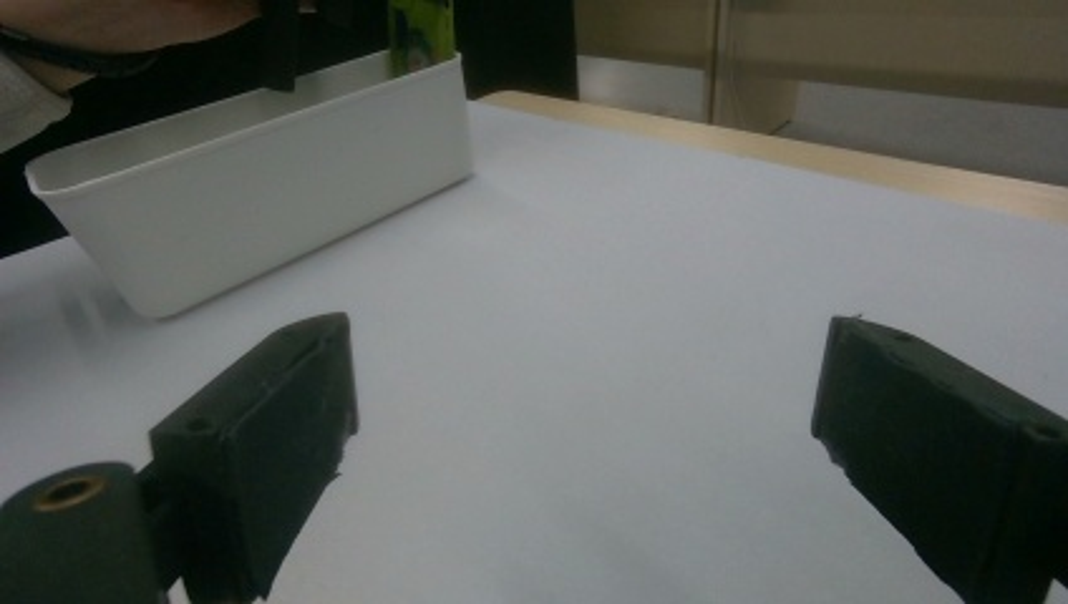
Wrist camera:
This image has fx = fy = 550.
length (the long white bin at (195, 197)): 26 cm
